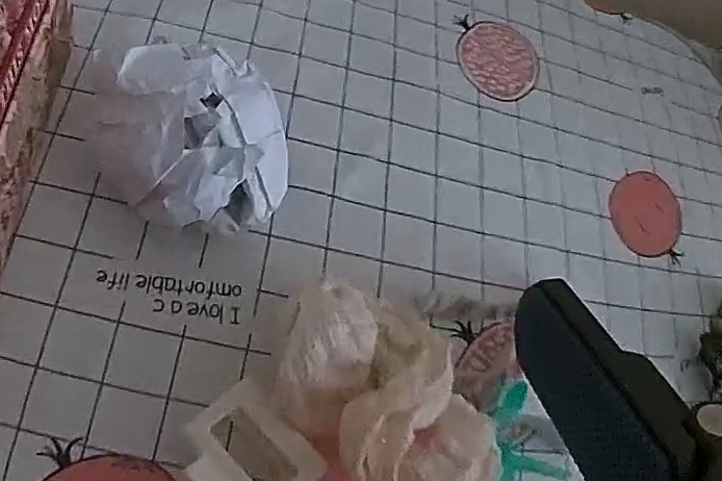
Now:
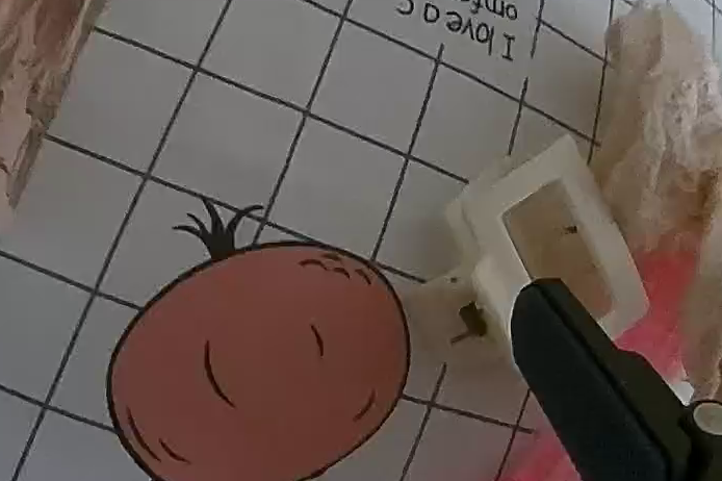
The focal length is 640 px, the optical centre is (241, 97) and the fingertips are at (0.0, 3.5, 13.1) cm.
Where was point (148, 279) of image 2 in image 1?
out of view
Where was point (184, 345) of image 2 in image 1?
out of view
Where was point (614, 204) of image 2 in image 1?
[284, 415]
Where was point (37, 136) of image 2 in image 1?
out of view
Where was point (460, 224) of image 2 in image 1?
[192, 435]
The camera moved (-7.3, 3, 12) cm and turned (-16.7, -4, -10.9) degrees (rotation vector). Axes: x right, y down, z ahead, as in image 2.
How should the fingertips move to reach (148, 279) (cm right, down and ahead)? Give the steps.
Same point in image 1: out of view, so can't triangulate
Depth by eye: about 14.2 cm
Right of the camera: about -2.1 cm
Down from the camera: about 4.2 cm
From the fingertips = (right, down, depth) - fingertips = (-2.1, 4.2, 14.2) - (0.0, 3.5, 13.1) = (-2.1, 0.7, 1.1) cm
Would the fingertips close on that exact spot? maybe
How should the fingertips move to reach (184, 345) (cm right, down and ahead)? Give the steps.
Same point in image 1: out of view, so can't triangulate
Depth by eye: about 13.9 cm
Right of the camera: about -1.3 cm
Down from the camera: about 5.7 cm
From the fingertips = (right, down, depth) - fingertips = (-1.3, 5.7, 13.9) - (0.0, 3.5, 13.1) = (-1.3, 2.2, 0.8) cm
Would the fingertips close on that exact spot? no
